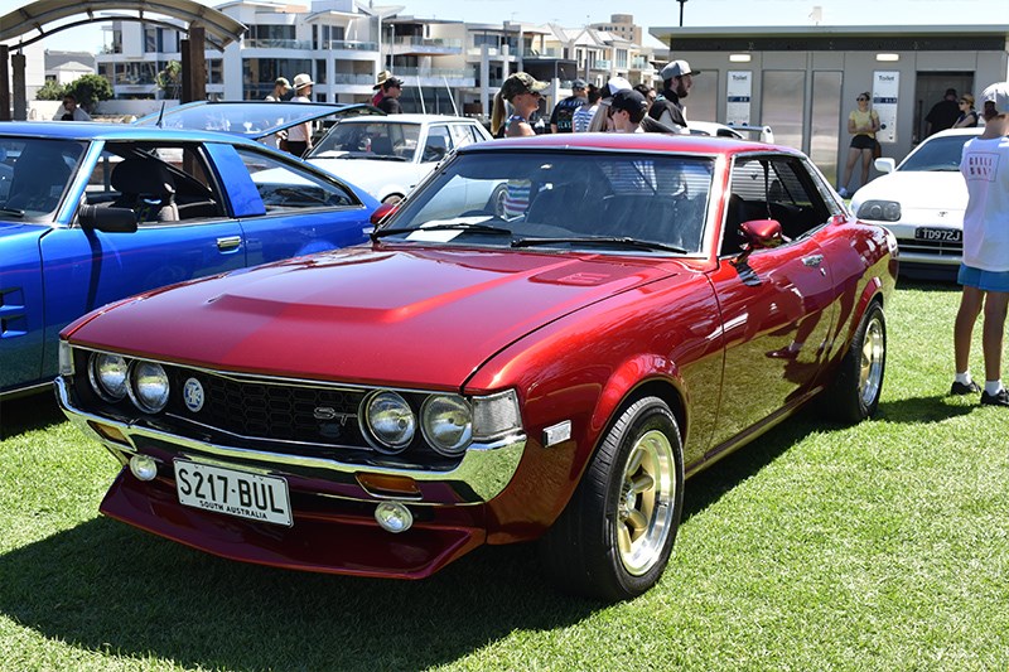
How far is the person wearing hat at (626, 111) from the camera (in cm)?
852.3
